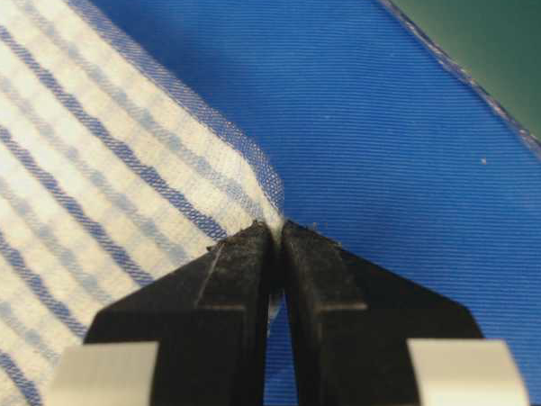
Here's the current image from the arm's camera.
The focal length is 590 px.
the spot at pixel <289, 142> distance from lens (cm):
21.6
depth of the spot at pixel <464, 268> (cm):
20.0
viewer distance to the spot at pixel <380, 79> (cm):
22.5
camera range to the spot at pixel <250, 94> (cm):
22.3
point-to-point distance the spot at pixel <309, 206>–the spot at pixel <289, 142> (cm):
2.6
dist the spot at pixel <464, 268> to the spot at pixel <250, 94> (cm):
10.0
